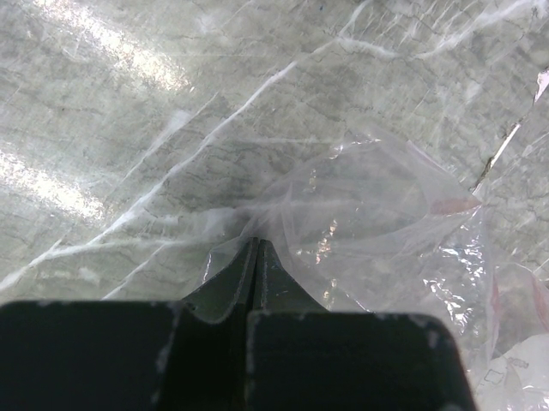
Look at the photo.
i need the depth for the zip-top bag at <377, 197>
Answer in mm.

166

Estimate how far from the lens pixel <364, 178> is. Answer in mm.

161

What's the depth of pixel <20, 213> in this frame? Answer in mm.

125

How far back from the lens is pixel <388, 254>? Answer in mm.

177

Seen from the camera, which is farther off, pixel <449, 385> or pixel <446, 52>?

pixel <446, 52>

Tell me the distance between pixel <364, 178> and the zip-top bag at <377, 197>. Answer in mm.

13

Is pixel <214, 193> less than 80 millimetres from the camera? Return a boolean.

false

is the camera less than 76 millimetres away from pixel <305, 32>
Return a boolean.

false

